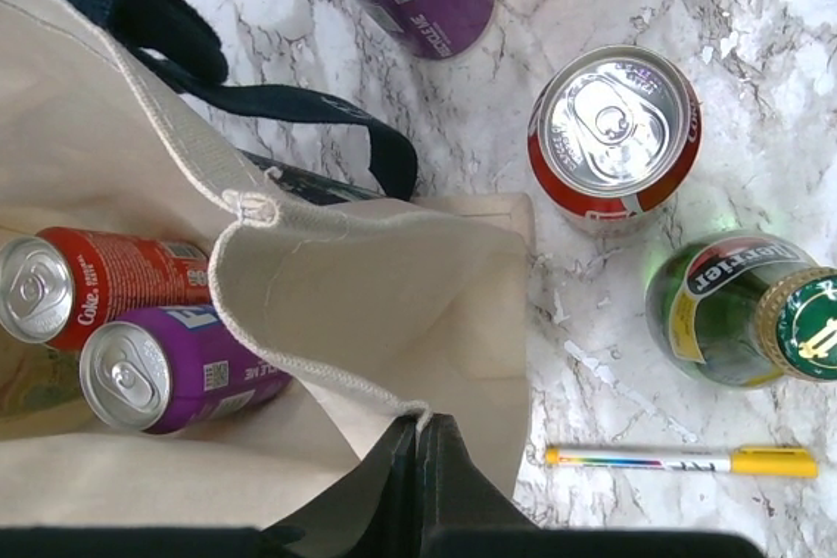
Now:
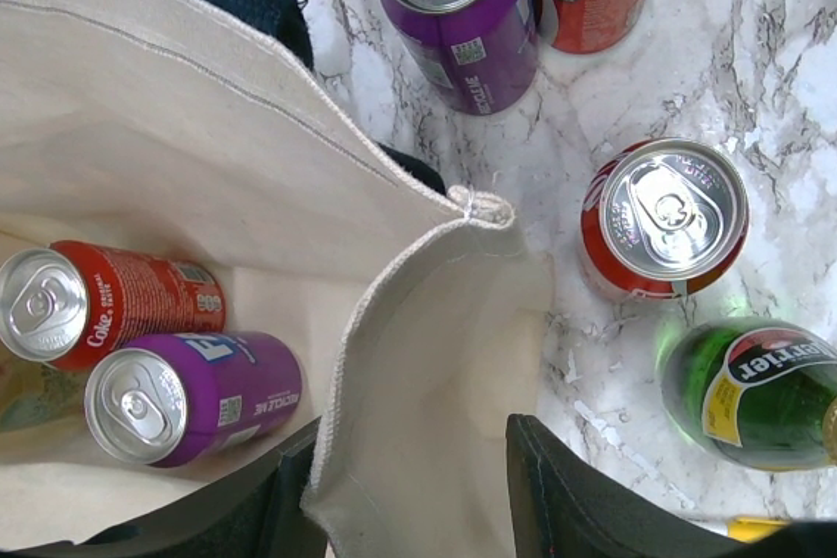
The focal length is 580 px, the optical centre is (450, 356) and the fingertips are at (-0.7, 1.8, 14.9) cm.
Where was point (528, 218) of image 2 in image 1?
[501, 160]
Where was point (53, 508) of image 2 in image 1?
[72, 473]
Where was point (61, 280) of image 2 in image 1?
[47, 264]
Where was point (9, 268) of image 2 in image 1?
[3, 258]
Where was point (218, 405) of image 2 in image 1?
[202, 370]
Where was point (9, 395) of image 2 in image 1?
[27, 381]
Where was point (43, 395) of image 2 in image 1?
[53, 377]
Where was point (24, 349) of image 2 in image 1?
[24, 333]
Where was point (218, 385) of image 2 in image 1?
[201, 351]
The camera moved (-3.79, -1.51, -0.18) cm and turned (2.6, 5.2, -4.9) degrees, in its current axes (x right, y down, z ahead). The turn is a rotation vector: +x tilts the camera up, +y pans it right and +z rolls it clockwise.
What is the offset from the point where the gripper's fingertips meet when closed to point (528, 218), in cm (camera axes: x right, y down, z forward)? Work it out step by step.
In image 1: (501, 160)
Lens distortion: small
Corrected for the turn = (501, 160) rotated by (-2.6, -5.2, 4.9) degrees = (463, 193)
Shift in x = 463 - 528 = -65 px
Pixels from centre = 463 - 450 = 13 px
Depth = (focal length * move right - pixels from centre * move ahead) / shift = (580 * (-3.79) - 13 * (-0.18)) / (-65) = (-2198.2 - (-2.34)) / (-65) = -2195.86 / (-65) = 33.8 cm
Right of the camera = (x - centre x) * depth / focal length = (528 - 450) * 33.8 / 580 = 4.5 cm
Down from the camera = (y - centre y) * depth / focal length = (218 - 356) * 33.8 / 580 = -8.0 cm
From the fingertips = (right, down, depth) - fingertips = (4.5, -8.0, 33.8) - (-0.7, 1.8, 14.9) = (5.2, -9.8, 18.9) cm
Would the fingertips close on that exact spot? no
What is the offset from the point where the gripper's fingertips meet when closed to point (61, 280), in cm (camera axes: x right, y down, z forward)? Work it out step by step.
In image 1: (47, 264)
Lens distortion: small
Corrected for the turn = (47, 264) rotated by (-2.6, -5.2, 4.9) degrees = (-24, 247)
Shift in x = -24 - 61 = -85 px
Pixels from centre = -24 - 450 = -474 px
Depth = (focal length * move right - pixels from centre * move ahead) / shift = (580 * (-3.79) - (-474) * (-0.18)) / (-85) = (-2198.2 - 85.32) / (-85) = -2283.52 / (-85) = 26.9 cm
Right of the camera: about -18.3 cm
Down from the camera: about -3.6 cm
From the fingertips = (right, down, depth) - fingertips = (-18.3, -3.6, 26.9) - (-0.7, 1.8, 14.9) = (-17.6, -5.4, 12.0) cm
Would the fingertips close on that exact spot? no
